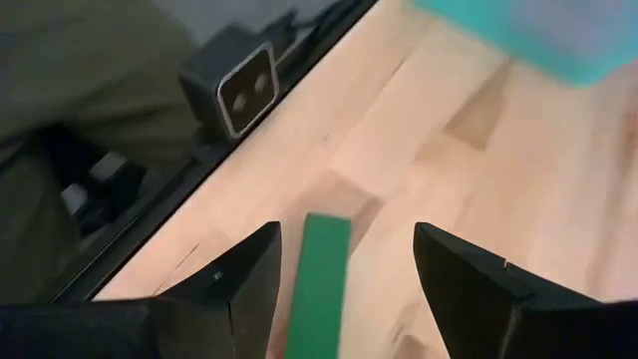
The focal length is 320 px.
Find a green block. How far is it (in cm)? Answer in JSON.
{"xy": [317, 300], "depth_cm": 15.3}
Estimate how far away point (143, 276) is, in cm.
16.4
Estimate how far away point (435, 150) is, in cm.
21.5
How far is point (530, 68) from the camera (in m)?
0.26
